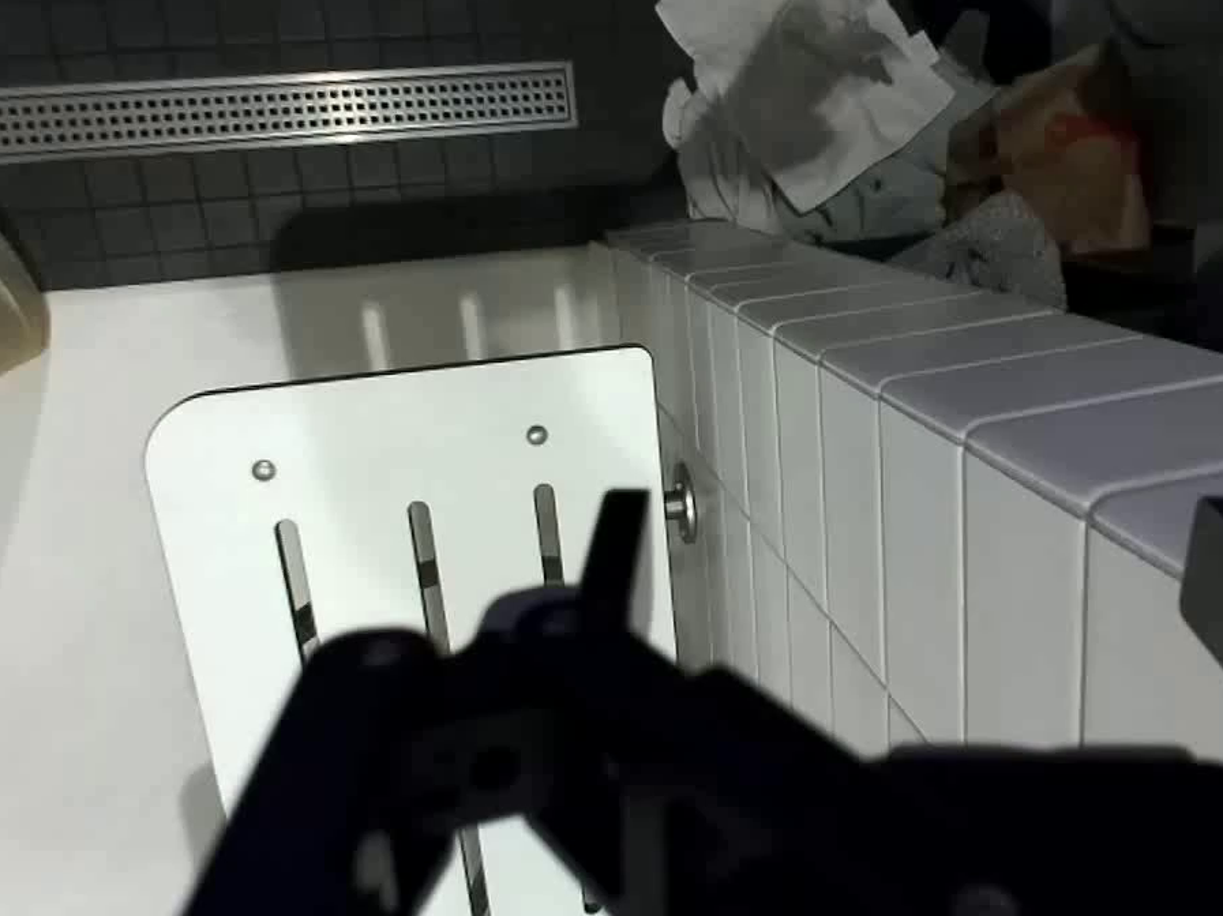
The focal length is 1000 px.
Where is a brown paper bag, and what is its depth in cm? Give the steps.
Location: (1045, 147)
Edges: (947, 167), (1138, 144)
Size in the image = √((1138 - 947)² + (167 - 144)²) = 192 px
Real size ≈ 20.9 cm
Depth = focal length × real size / size in the image = 1000 × 20.9 / 192 = 108.9 cm
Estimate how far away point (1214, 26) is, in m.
0.938
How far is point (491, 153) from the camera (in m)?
1.112
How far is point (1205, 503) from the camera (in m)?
0.157
